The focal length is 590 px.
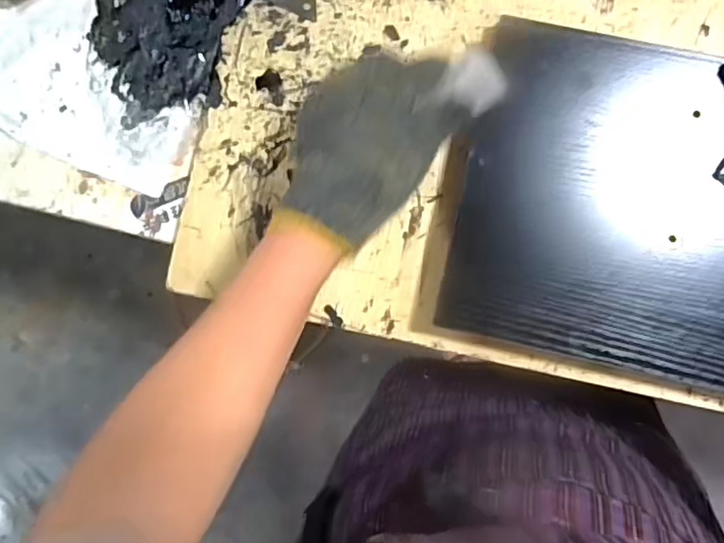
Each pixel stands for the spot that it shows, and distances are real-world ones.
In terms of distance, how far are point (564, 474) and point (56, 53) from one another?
1.655ft

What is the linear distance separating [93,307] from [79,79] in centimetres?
126.0

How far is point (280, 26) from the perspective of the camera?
1.484 ft

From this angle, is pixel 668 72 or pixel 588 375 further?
pixel 588 375

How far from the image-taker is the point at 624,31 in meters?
0.409

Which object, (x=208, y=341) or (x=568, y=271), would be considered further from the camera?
(x=568, y=271)

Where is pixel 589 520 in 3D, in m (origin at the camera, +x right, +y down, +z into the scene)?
(0.135, 0.145, 0.359)

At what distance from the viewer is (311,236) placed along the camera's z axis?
1.106ft

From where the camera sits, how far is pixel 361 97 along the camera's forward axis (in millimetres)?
330

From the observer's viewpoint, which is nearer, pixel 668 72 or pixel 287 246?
pixel 287 246

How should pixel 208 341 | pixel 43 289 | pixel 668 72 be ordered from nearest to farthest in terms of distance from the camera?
1. pixel 208 341
2. pixel 668 72
3. pixel 43 289

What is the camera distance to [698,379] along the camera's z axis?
0.382 m

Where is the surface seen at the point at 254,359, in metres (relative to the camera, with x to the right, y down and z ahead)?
(-0.056, 0.045, 0.335)

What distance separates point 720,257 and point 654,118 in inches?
4.00

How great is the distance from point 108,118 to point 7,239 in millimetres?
1073

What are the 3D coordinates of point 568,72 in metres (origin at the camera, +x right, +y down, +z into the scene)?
(0.141, -0.137, 0.382)

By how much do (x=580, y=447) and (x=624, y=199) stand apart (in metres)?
0.189

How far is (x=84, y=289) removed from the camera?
1594 mm

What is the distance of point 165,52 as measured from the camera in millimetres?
480

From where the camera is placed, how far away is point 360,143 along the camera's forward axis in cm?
33.2

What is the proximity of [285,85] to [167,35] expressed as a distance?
0.111 meters

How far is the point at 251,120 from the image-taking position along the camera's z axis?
46.0 cm

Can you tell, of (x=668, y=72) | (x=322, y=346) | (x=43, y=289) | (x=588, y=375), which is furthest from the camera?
(x=43, y=289)
